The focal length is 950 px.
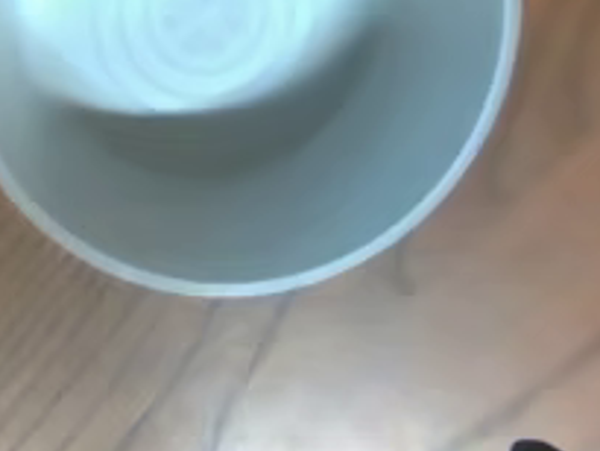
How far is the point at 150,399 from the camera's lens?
10.45 inches

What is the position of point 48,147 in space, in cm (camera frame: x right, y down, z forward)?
(-5.9, -1.8, 21.7)

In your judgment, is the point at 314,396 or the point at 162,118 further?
the point at 314,396

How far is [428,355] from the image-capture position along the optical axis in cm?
28.1

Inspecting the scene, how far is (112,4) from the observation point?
0.234m

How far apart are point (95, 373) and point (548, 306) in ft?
0.418

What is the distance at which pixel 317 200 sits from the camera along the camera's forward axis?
0.233 meters

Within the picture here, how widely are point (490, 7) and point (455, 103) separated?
0.023 m

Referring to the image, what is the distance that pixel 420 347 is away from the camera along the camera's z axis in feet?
0.917

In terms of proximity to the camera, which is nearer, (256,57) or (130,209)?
(130,209)

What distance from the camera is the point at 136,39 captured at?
23.7cm

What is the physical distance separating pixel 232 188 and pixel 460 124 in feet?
0.184

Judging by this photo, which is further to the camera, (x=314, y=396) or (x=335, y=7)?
(x=314, y=396)

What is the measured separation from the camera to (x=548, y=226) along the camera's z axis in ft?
0.916

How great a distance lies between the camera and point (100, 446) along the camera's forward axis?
266mm

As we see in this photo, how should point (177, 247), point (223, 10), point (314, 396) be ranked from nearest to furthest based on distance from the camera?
point (177, 247), point (223, 10), point (314, 396)

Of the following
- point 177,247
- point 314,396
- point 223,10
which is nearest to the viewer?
point 177,247

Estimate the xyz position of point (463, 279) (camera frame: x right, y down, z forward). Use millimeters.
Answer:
(43, 14, 277)

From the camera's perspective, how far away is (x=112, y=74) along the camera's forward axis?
238 millimetres

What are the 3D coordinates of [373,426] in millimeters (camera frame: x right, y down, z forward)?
(19, 56, 282)

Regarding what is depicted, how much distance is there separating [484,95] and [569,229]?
0.071 meters

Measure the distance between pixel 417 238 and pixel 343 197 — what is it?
0.046 meters

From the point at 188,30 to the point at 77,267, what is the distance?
0.070 m
